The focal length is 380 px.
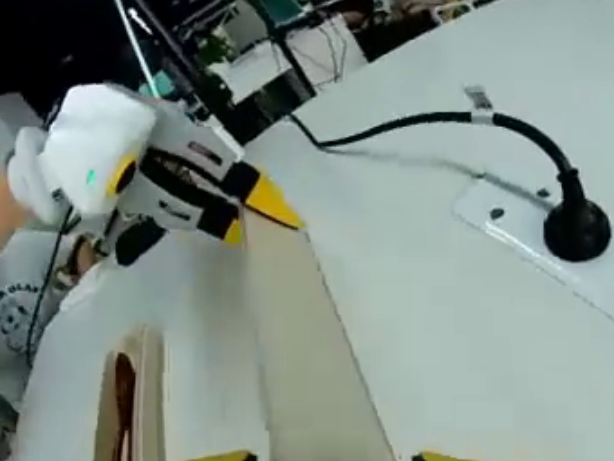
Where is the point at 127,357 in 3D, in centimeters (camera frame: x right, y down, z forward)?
(-15.0, 9.8, 27.5)

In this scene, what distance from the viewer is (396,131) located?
1.186 feet

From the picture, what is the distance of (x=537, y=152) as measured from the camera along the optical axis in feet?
0.750

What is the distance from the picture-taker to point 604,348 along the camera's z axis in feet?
0.382

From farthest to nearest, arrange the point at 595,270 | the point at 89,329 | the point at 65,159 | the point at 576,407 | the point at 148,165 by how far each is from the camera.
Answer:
the point at 89,329
the point at 148,165
the point at 65,159
the point at 595,270
the point at 576,407

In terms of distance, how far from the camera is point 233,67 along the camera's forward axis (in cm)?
189.7

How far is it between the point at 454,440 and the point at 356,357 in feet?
0.235

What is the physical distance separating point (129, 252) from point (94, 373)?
20.5 centimetres

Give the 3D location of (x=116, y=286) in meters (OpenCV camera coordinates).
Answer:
(-0.271, 0.071, 0.488)

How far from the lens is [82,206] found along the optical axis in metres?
0.188

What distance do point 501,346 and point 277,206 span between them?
178 mm

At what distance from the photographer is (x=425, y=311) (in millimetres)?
186

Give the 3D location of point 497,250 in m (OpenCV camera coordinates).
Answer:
(0.103, 0.009, 0.189)

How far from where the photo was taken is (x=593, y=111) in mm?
227

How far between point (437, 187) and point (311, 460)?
0.206 m

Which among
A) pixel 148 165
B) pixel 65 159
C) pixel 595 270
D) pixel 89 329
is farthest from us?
pixel 89 329

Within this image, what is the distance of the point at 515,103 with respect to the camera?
0.292 metres

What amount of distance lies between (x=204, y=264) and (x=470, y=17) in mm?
661

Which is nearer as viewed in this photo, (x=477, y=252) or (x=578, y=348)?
(x=578, y=348)

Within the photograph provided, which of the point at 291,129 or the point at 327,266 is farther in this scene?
the point at 291,129

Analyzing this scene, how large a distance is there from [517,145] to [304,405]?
0.235m

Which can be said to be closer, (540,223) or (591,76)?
(540,223)

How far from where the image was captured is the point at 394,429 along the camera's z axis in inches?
5.73
